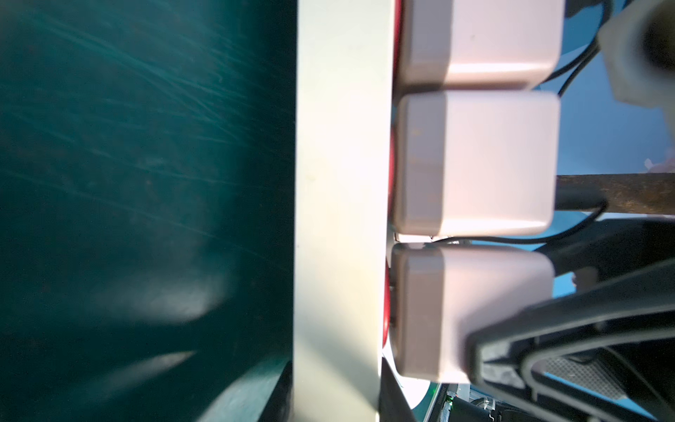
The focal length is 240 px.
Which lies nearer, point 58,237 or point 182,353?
point 58,237

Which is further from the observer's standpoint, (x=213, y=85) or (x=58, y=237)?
(x=213, y=85)

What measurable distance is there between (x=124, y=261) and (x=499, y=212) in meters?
0.10

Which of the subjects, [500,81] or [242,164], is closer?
[500,81]

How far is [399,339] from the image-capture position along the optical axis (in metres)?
0.08

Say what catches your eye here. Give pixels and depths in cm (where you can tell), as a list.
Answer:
- pale pink cube adapter (456, 310)
- tilted cream power strip (340, 183): 6.1 cm

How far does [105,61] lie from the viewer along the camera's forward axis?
0.06 meters

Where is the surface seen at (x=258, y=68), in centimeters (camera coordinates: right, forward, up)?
(-2.8, 8.7, 5.5)

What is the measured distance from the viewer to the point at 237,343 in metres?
0.09

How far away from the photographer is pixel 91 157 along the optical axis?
0.06 meters

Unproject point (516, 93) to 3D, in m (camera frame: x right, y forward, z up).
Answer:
(0.047, 0.060, 0.032)

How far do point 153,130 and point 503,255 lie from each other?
0.11 meters

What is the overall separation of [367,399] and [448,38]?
0.09m

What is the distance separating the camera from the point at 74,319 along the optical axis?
0.06 meters

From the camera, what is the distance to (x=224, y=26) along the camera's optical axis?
76 mm

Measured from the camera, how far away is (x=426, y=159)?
0.06 metres

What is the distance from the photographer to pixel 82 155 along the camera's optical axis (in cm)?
5.5

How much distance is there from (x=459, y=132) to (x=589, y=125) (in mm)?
536
